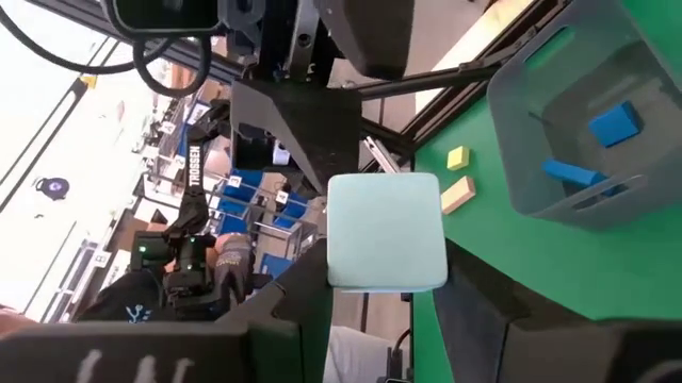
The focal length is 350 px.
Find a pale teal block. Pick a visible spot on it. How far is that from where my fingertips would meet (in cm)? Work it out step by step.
Where the fingertips would meet: pixel (375, 252), depth ~ 10.9 cm
Pale teal block: pixel (385, 218), depth ~ 9.0 cm
Ahead = object depth - fingertip depth = 9.0 - 10.9 = -1.9 cm
Right of the fingertips ~ 0.1 cm
Down from the fingertips ~ -1.2 cm
Distance = sqrt(ahead**2 + right**2 + down**2) = sqrt((-1.9)**2 + 0.1**2 + (-1.2)**2) = 2.2 cm
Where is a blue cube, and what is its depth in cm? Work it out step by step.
Location: (614, 128)
Edge pixels: (608, 112), (623, 141)
Size in pixels = sqrt((623 - 608)**2 + (141 - 112)**2) = 33 px
Real size ~ 3.0 cm
Distance = focal length * real size / size in pixels = 350 * 3.0 / 33 = 31.8 cm
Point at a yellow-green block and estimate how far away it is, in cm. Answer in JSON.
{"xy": [458, 155], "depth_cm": 52.6}
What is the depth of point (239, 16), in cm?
15.5
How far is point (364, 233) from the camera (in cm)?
9.0
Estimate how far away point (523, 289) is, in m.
0.07
